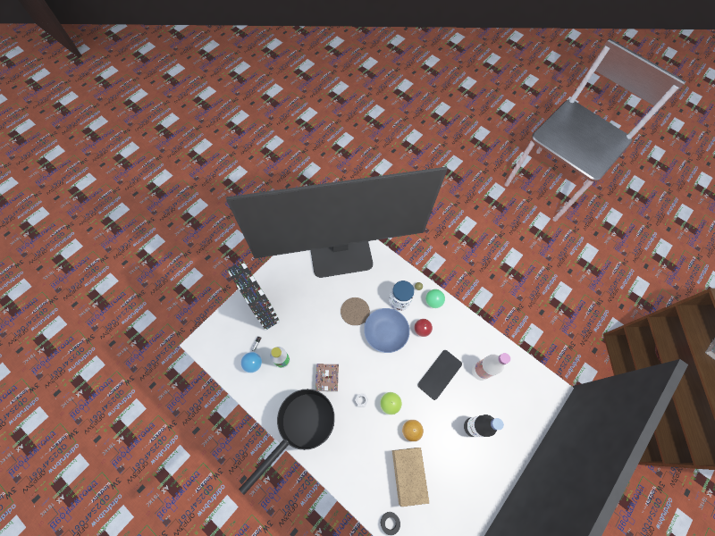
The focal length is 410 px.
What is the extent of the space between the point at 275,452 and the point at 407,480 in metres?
0.39

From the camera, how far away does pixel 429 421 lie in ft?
4.27

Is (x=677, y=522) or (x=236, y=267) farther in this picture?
(x=677, y=522)

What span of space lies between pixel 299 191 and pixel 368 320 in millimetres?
524

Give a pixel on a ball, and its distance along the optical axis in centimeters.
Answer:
(435, 298), 139.7 centimeters

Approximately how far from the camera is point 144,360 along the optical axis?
2.20 metres

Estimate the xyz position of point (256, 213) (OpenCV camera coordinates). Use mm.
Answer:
(-287, -157, 1165)

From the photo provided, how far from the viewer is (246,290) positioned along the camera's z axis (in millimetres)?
1241

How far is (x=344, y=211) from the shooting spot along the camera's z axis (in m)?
1.24

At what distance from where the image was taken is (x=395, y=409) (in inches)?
49.58

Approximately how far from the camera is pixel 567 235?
258.4 cm

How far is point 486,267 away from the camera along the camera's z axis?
2.48 meters

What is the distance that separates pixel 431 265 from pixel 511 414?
49.40 inches

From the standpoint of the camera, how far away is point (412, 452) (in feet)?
3.96

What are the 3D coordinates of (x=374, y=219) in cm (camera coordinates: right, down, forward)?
(5.6, -15.8, 132.5)

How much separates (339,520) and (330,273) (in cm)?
126.1

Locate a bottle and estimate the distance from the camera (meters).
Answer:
(280, 357), 1.256 meters

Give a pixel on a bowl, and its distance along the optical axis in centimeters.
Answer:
[387,330], 141.2 centimeters

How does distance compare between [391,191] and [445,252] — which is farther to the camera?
[445,252]

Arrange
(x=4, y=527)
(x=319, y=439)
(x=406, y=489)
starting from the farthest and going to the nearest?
(x=4, y=527), (x=319, y=439), (x=406, y=489)
